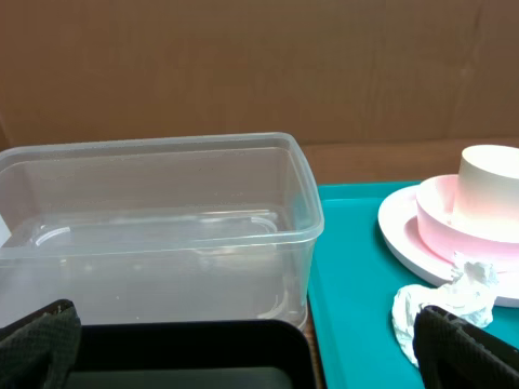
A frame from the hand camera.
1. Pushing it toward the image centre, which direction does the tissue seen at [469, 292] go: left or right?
left
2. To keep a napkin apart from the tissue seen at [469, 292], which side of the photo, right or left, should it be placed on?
left
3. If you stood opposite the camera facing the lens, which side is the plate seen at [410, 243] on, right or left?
left
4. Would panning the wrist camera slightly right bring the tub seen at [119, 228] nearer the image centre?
no
